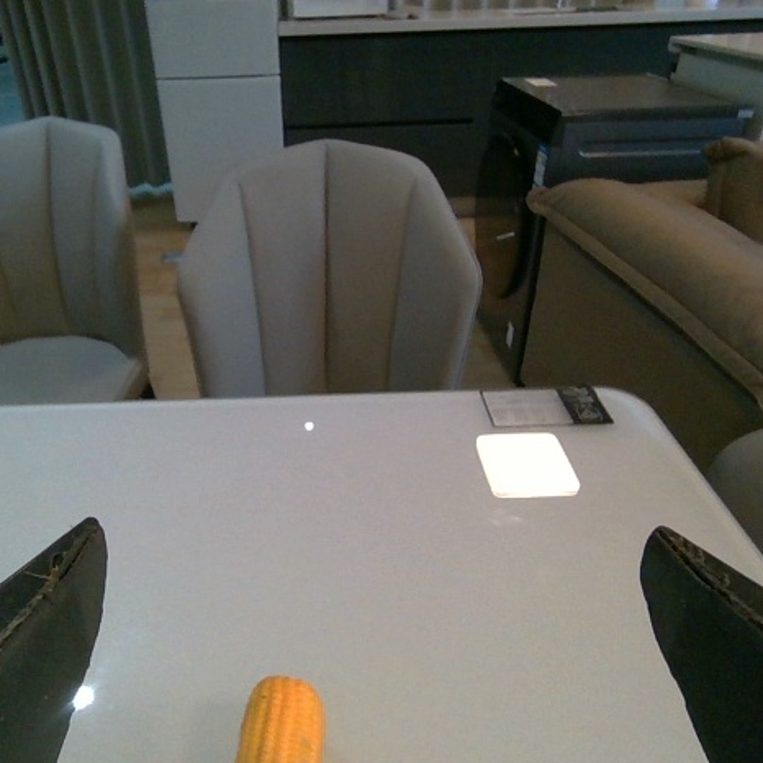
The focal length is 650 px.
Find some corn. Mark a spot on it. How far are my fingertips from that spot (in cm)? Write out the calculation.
Where the fingertips would meet: at (370, 547), depth ≈ 10.0 cm
Corn: at (282, 734), depth ≈ 36.5 cm
Ahead = object depth - fingertip depth = 36.5 - 10.0 = 26.5 cm
Right of the fingertips ≈ -2.9 cm
Down from the fingertips ≈ 16.5 cm
Total distance = √(ahead² + right² + down²) = √(26.5² + (-2.9)² + 16.5²) = 31.4 cm
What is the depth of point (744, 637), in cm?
7.9
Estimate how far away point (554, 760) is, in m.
0.415
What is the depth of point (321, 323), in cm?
108.5
